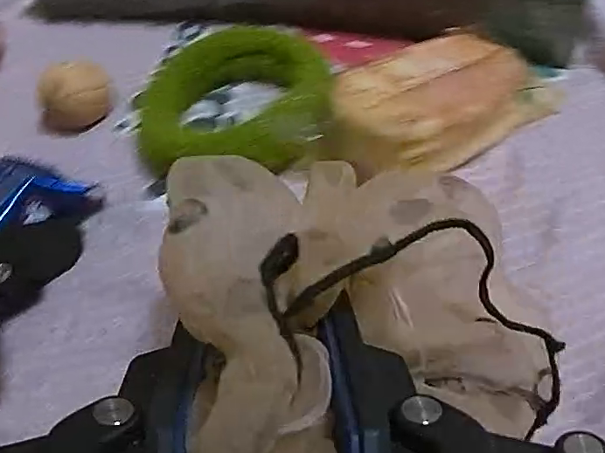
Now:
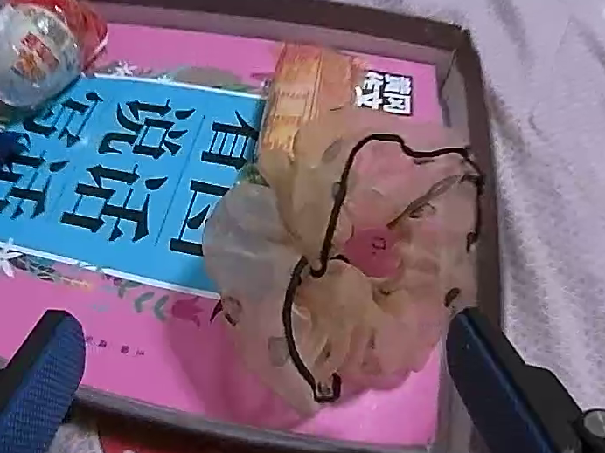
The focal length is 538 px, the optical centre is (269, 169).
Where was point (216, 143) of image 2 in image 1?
out of view
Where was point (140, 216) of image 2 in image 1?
out of view
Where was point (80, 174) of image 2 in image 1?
out of view
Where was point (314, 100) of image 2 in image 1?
out of view
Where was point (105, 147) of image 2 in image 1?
out of view
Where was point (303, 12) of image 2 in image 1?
out of view
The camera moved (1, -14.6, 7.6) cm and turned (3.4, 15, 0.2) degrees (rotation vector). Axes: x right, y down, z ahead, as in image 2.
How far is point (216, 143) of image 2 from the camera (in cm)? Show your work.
In image 1: out of view, so can't triangulate
Depth by eye ~ 25.7 cm
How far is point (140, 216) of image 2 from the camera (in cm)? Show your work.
In image 1: out of view, so can't triangulate
Depth by eye ~ 22.7 cm
